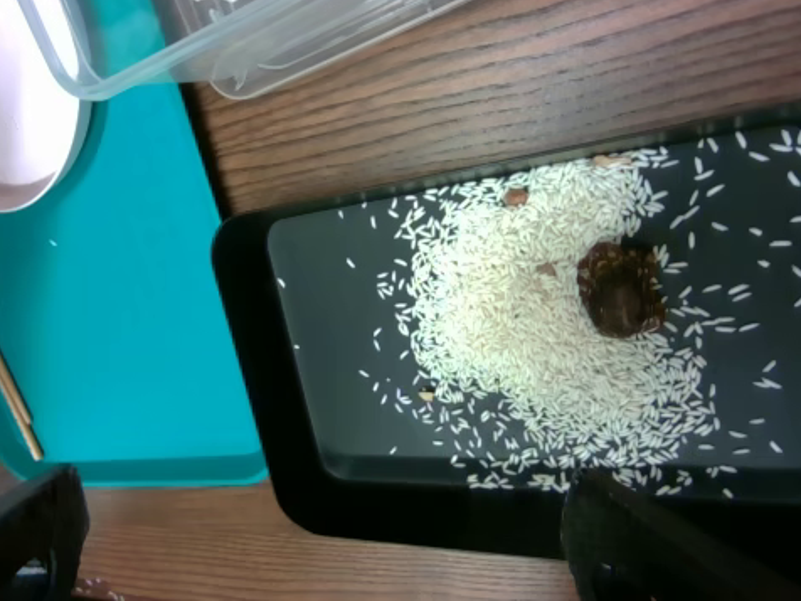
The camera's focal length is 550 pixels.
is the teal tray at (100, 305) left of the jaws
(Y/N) Y
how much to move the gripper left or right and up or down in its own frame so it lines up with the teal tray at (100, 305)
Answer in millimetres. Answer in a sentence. It's 158 millimeters to the left and 94 millimeters down in the gripper's frame.
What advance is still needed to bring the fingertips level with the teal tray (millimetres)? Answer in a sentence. The axial distance from the jaws to the teal tray is 273 millimeters.
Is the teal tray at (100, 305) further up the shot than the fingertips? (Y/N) Y.
